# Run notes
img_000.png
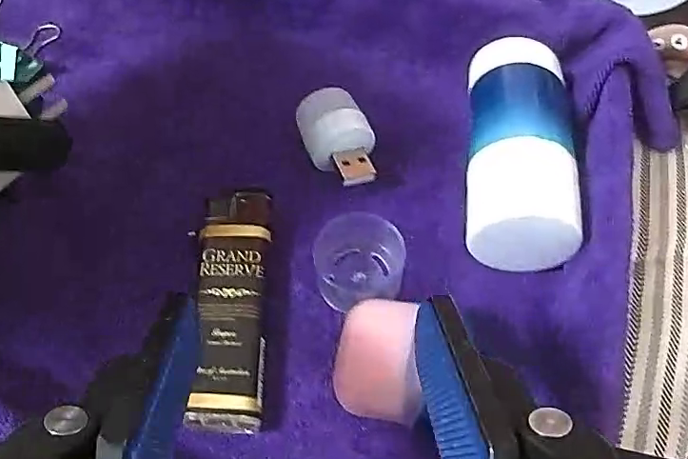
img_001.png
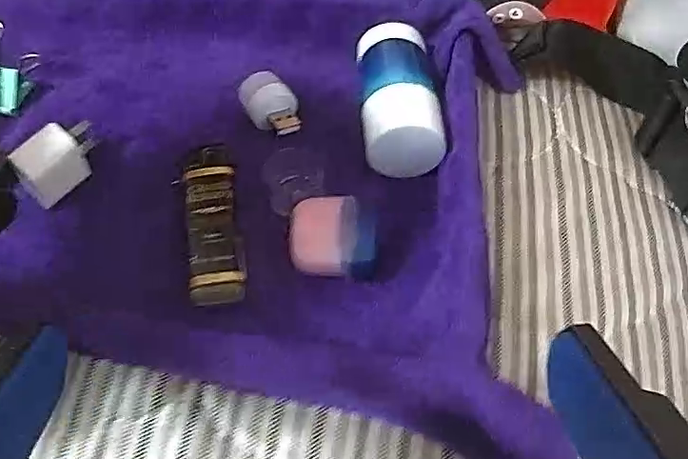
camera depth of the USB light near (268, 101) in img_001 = 0.28 m.
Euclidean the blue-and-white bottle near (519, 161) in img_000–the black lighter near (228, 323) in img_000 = 0.10 m.
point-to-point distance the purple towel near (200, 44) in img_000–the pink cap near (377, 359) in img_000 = 0.16 m.
